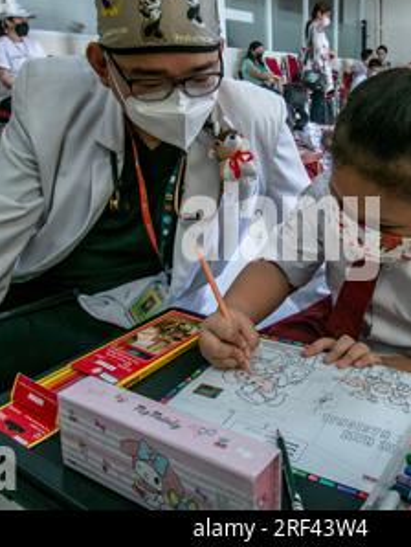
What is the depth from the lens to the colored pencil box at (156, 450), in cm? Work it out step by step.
Opposite edges: (58, 419), (281, 503)
True span across the line of sight ≈ 19.4 cm
Span in pixels = sqrt((281 - 58)^2 + (503 - 419)^2) = 238 px
Focal length ≈ 530 px
Depth = focal length * true span / span in pixels = 530 * 19.4 / 238 = 43.2 cm
